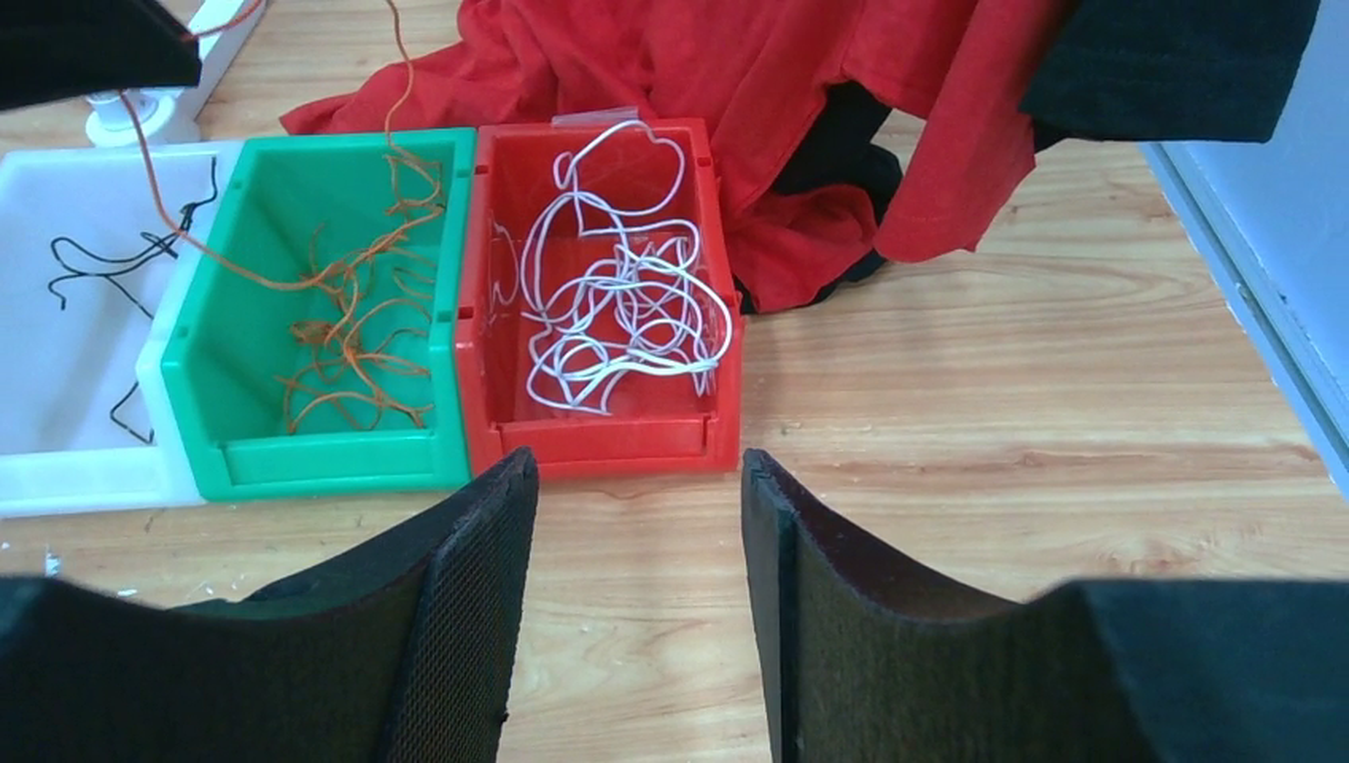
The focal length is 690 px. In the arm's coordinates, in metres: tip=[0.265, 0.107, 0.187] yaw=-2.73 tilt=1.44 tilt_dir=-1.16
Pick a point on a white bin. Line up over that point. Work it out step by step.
White bin: at (81, 350)
Going straight down, the gripper lands at: (663, 643)
Gap right in the picture ≈ -0.322 m
Gap up in the picture ≈ 0.149 m
Picture right, in the arm's axes = (cos(yaw), sin(yaw)) = (cos(-2.73), sin(-2.73)) = (-0.916, -0.400)
Picture up, in the arm's axes = (-sin(yaw), cos(yaw)) = (0.400, -0.916)
Move = gap right × picture right + gap up × picture up = -0.322 × (-0.916, -0.400) + 0.149 × (0.400, -0.916) = (0.355, -0.008) m
Target = tip + move = (0.265, 0.107) + (0.355, -0.008) = (0.620, 0.099) m
Length of the move = √(0.355² + (-0.008)²) = 0.355 m
Already lined up (within 0.02 m)? 0.355 ≥ 0.02, so no
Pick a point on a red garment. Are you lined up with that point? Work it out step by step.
Red garment: at (710, 40)
Going straight down, the gripper lands at: (663, 643)
Gap right in the picture ≈ 0.025 m
Gap up in the picture ≈ 0.276 m
Picture right, in the arm's axes = (cos(yaw), sin(yaw)) = (cos(-2.73), sin(-2.73)) = (-0.916, -0.400)
Picture up, in the arm's axes = (-sin(yaw), cos(yaw)) = (0.400, -0.916)
Move = gap right × picture right + gap up × picture up = 0.025 × (-0.916, -0.400) + 0.276 × (0.400, -0.916) = (0.088, -0.263) m
Target = tip + move = (0.265, 0.107) + (0.088, -0.263) = (0.353, -0.156) m
Length of the move = √(0.088² + (-0.263)²) = 0.277 m
Lined up (within 0.02 m)? 0.277 ≥ 0.02, so no
